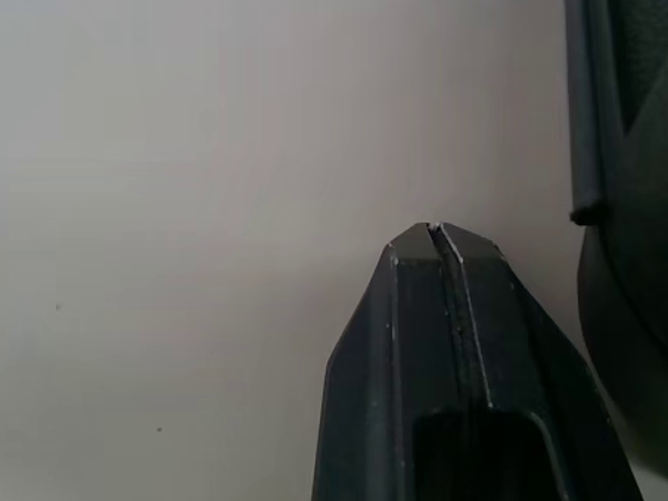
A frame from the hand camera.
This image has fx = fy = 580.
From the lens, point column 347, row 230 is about 10 cm away.
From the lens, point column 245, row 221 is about 11 cm away.
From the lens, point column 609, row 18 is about 7 cm away.
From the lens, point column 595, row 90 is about 8 cm away.
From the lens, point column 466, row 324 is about 7 cm away.
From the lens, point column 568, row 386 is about 6 cm away.
